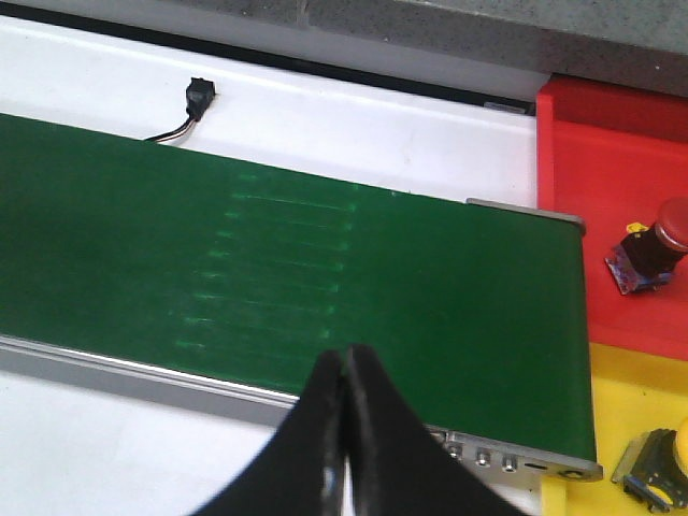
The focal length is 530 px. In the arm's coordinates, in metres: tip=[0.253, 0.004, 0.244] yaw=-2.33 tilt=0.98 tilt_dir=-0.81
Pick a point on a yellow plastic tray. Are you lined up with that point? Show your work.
Yellow plastic tray: at (634, 388)
Going straight down, the gripper lands at: (329, 515)
Gap right in the picture ≈ 0.207 m
Gap up in the picture ≈ 0.086 m
Picture right, in the arm's axes = (cos(yaw), sin(yaw)) = (cos(-2.33), sin(-2.33)) = (-0.688, -0.725)
Picture up, in the arm's axes = (-sin(yaw), cos(yaw)) = (0.725, -0.688)
Move = gap right × picture right + gap up × picture up = 0.207 × (-0.688, -0.725) + 0.086 × (0.725, -0.688) = (-0.080, -0.209) m
Target = tip + move = (0.253, 0.004) + (-0.080, -0.209) = (0.173, -0.205) m
Distance to move = √((-0.080)² + (-0.209)²) = 0.224 m
Lined up (within 0.02 m)? 0.224 ≥ 0.02, so no
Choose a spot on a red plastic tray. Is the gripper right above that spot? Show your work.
Red plastic tray: at (602, 183)
Going straight down, the gripper lands at: (329, 515)
Gap right in the picture ≈ 0.235 m
Gap up in the picture ≈ 0.263 m
Picture right, in the arm's axes = (cos(yaw), sin(yaw)) = (cos(-2.33), sin(-2.33)) = (-0.688, -0.725)
Picture up, in the arm's axes = (-sin(yaw), cos(yaw)) = (0.725, -0.688)
Move = gap right × picture right + gap up × picture up = 0.235 × (-0.688, -0.725) + 0.263 × (0.725, -0.688) = (0.029, -0.351) m
Target = tip + move = (0.253, 0.004) + (0.029, -0.351) = (0.282, -0.347) m
Distance to move = √(0.029² + (-0.351)²) = 0.352 m
Lined up (within 0.02 m)? 0.352 ≥ 0.02, so no
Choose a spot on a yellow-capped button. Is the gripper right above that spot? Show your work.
Yellow-capped button: at (661, 468)
Going straight down, the gripper lands at: (329, 515)
Gap right in the picture ≈ 0.185 m
Gap up in the picture ≈ 0.027 m
Picture right, in the arm's axes = (cos(yaw), sin(yaw)) = (cos(-2.33), sin(-2.33)) = (-0.688, -0.725)
Picture up, in the arm's axes = (-sin(yaw), cos(yaw)) = (0.725, -0.688)
Move = gap right × picture right + gap up × picture up = 0.185 × (-0.688, -0.725) + 0.027 × (0.725, -0.688) = (-0.108, -0.153) m
Target = tip + move = (0.253, 0.004) + (-0.108, -0.153) = (0.145, -0.149) m
Distance to move = √((-0.108)² + (-0.153)²) = 0.187 m
Lined up (within 0.02 m)? 0.187 ≥ 0.02, so no
